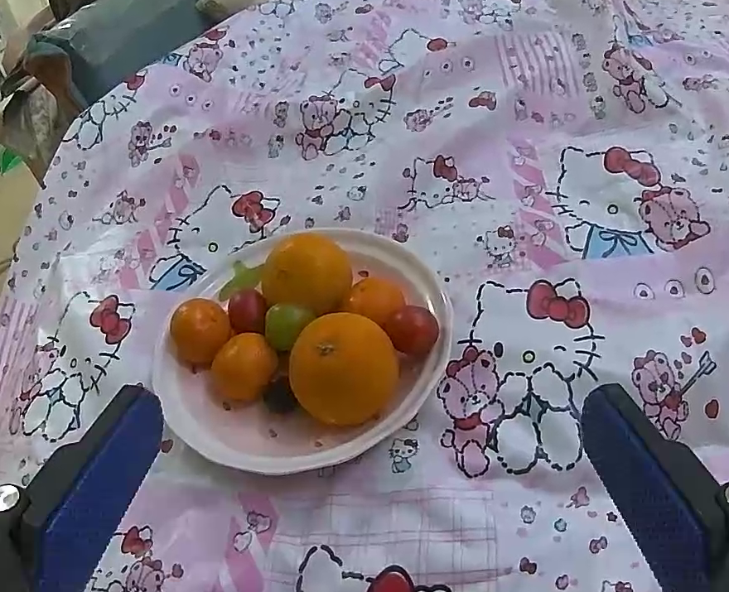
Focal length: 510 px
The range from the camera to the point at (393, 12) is 0.631 meters.
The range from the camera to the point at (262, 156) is 0.490 meters.
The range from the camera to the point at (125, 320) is 0.368 meters.
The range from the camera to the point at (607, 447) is 0.099 meters.
